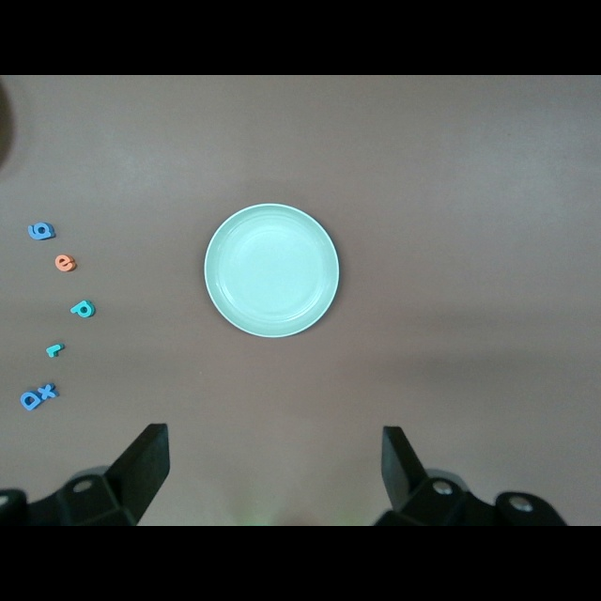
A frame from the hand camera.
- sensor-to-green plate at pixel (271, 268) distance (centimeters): 55
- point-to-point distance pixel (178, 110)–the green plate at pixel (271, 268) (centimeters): 26
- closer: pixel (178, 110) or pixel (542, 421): pixel (178, 110)
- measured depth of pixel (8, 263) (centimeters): 57
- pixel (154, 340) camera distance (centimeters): 59
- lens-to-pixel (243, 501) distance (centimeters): 65
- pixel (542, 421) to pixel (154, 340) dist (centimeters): 65
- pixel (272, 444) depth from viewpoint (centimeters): 62
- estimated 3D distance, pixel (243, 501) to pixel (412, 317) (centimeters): 44
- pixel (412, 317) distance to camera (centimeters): 57
